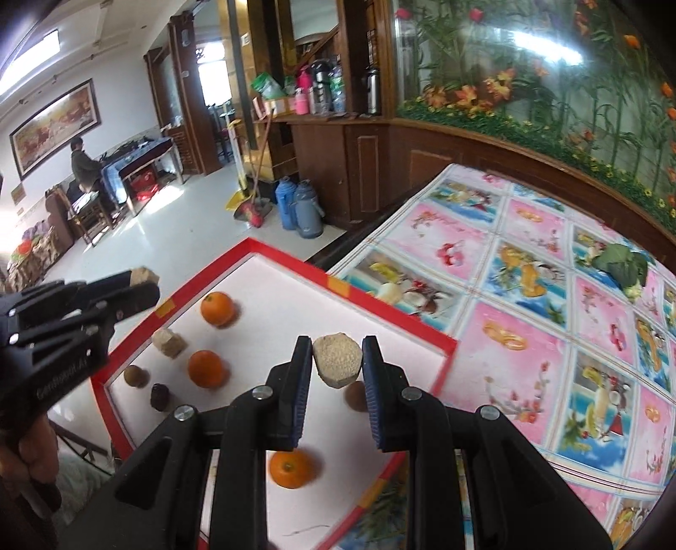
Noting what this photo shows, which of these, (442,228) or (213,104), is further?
(213,104)

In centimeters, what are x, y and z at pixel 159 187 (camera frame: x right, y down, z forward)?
(-259.5, -135.7, 303.8)

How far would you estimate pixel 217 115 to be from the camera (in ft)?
9.753

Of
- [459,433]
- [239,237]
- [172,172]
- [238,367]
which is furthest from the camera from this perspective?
[172,172]

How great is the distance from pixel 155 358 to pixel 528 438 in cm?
36.5

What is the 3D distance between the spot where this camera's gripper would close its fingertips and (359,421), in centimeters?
9.0

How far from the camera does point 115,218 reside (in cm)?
245.0

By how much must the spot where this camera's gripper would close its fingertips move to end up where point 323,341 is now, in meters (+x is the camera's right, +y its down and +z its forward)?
(-0.006, -0.008, -0.011)

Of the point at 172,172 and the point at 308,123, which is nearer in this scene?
the point at 308,123

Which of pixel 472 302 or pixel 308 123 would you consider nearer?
pixel 472 302

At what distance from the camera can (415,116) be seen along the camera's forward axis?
1.112m

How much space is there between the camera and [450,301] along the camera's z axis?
266 millimetres

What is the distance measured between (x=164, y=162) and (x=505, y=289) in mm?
4254

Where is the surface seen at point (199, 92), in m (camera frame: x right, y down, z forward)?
(-1.765, -2.420, 2.393)

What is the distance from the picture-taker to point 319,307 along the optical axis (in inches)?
10.17

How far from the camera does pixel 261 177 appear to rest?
79.40 inches

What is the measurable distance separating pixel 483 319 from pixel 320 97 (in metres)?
1.683

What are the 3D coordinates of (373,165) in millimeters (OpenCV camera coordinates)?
(221, -645, 1369)

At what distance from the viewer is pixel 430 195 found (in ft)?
1.387

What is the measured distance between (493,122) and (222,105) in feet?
12.055

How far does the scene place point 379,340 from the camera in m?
0.230

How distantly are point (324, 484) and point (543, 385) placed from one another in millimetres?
218

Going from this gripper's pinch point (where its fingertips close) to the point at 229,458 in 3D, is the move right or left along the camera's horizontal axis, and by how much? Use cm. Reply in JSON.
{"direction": "left", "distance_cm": 2.7}

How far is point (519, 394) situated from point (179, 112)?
4264 mm

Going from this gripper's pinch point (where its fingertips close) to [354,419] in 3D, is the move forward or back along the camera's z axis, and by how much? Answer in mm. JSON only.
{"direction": "forward", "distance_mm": 51}

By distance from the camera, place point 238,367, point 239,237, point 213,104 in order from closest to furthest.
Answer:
point 238,367, point 239,237, point 213,104

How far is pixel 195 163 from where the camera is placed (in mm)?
3075
